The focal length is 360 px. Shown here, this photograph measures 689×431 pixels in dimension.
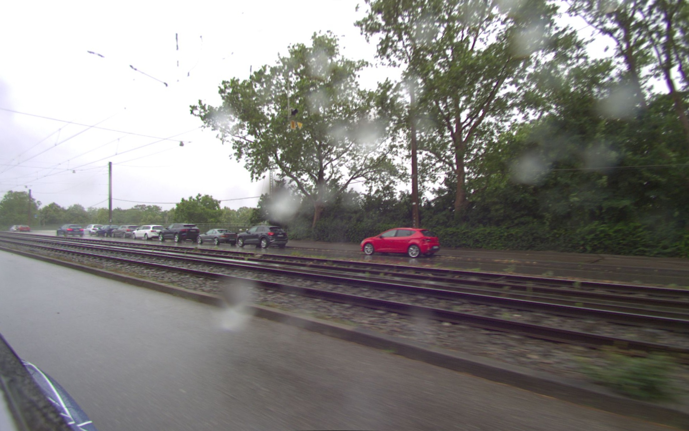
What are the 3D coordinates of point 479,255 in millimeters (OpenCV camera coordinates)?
(6901, 1982, 17654)

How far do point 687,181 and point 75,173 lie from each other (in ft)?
189

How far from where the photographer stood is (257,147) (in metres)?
24.3

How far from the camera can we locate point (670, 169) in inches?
607

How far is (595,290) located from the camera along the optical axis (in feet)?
25.3

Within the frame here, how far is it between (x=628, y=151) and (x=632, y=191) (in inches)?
95.1

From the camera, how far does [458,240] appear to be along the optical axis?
72.0ft

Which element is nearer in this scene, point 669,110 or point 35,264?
point 35,264

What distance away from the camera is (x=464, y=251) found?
19.6 meters

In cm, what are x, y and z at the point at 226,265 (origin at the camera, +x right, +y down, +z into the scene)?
(-351, 156, 1119)

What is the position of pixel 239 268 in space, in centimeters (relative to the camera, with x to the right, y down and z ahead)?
(-297, 157, 1069)

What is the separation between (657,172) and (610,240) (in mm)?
3731

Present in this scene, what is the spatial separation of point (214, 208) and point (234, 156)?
89.2 feet

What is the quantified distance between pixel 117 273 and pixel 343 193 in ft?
81.0

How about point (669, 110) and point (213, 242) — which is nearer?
point (669, 110)

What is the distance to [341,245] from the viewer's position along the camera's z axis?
2680 cm

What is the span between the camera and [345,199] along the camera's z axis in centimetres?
3118

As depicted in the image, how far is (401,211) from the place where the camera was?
28.7 m

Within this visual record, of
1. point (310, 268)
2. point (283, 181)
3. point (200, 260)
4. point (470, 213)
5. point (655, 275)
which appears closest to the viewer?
point (310, 268)

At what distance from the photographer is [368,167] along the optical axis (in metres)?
31.4

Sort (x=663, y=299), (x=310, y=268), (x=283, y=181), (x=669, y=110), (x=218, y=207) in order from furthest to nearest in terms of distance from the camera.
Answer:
(x=218, y=207) > (x=283, y=181) > (x=669, y=110) > (x=310, y=268) > (x=663, y=299)

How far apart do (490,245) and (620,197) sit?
650cm

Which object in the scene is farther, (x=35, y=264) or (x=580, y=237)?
(x=580, y=237)
